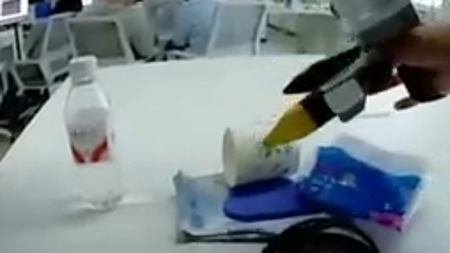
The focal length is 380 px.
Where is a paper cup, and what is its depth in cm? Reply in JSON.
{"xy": [248, 161], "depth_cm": 43.1}
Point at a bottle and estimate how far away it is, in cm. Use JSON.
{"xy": [87, 105], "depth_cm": 36.8}
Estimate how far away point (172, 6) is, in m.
2.071
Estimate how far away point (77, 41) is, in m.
2.060
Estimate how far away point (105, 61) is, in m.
2.104
